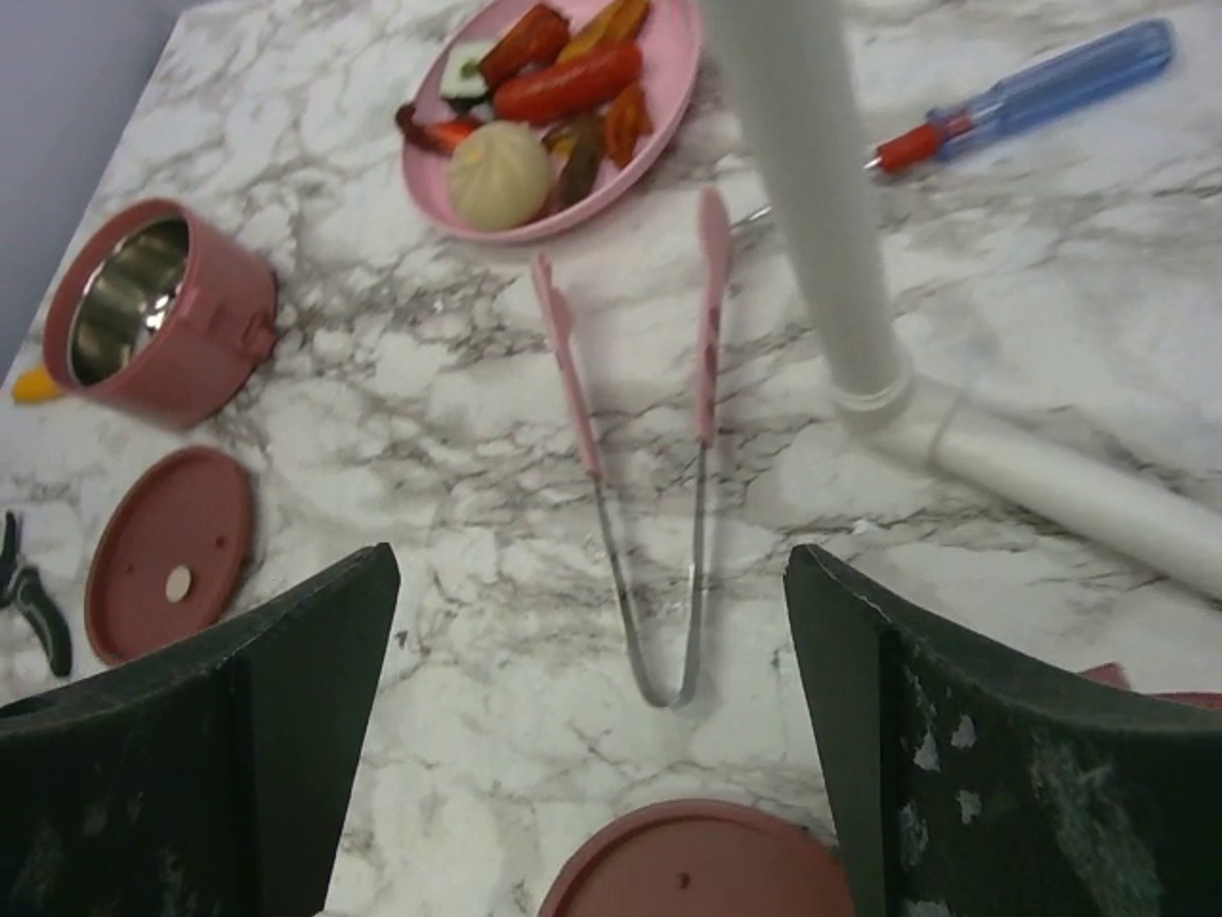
Q1. Looking at this image, is the food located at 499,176 too wide for a gripper whose fingers open to 2 cm?
a. No
b. Yes
A1. b

Q2. From the food located at 499,176, in which camera directions and by how much does the pink plate located at 673,37 lie? Left/right, up/down, forward/back please.
a. 9.3 cm to the right, 9.7 cm down and 4.2 cm forward
b. 9.3 cm to the right, 9.7 cm up and 4.2 cm forward
c. 9.3 cm to the left, 9.7 cm up and 4.2 cm forward
d. 9.3 cm to the left, 9.7 cm down and 4.2 cm forward
A2. b

